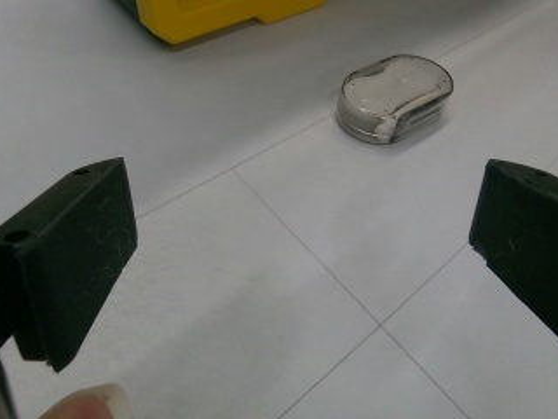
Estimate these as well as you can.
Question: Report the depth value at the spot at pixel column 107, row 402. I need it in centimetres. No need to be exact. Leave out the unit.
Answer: 12

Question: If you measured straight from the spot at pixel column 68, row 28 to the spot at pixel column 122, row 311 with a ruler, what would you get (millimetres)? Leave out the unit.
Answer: 196

